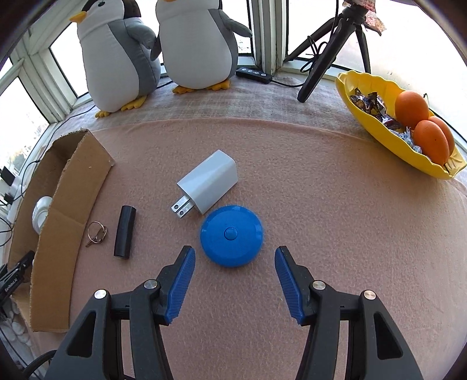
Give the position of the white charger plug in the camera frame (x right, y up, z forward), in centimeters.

(-2.1, 1.5, 13.6)

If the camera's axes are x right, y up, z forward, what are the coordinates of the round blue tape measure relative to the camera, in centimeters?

(-0.3, -2.5, 13.5)

